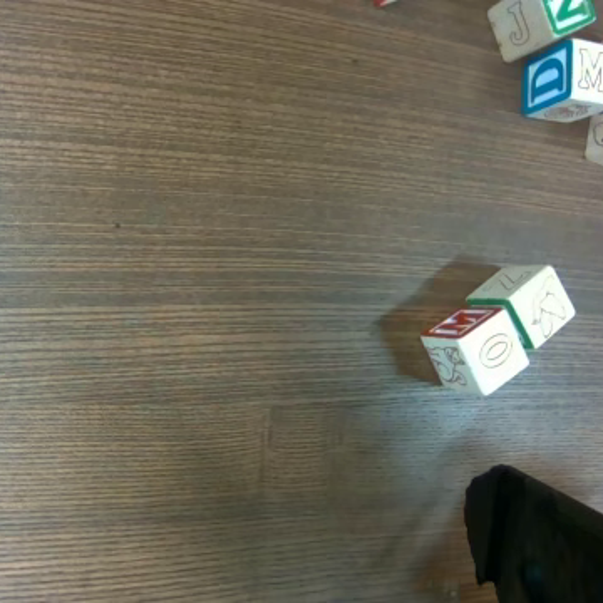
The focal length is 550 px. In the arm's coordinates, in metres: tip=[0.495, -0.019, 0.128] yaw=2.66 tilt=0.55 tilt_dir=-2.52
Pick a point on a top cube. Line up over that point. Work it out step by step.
Top cube: pixel (533, 27)
Spot straight below the gripper: (129, 391)
Error right in the image ≈ 0.188 m
Error up in the image ≈ 0.175 m
Image right, in the arm's axes = (cos(yaw), sin(yaw)) = (cos(2.66), sin(2.66)) = (-0.886, 0.463)
Image up, in the arm's axes = (-sin(yaw), cos(yaw)) = (-0.463, -0.886)
Move = error right × image right + error up × image up = 0.188 × (-0.886, 0.463) + 0.175 × (-0.463, -0.886) = (-0.248, -0.068) m
Target = tip + move = (0.495, -0.019) + (-0.248, -0.068) = (0.247, -0.087) m
Length of the move = √((-0.248)² + (-0.068)²) = 0.257 m
Lined up before moving (within 0.02 m)? 0.257 ≥ 0.02, so no
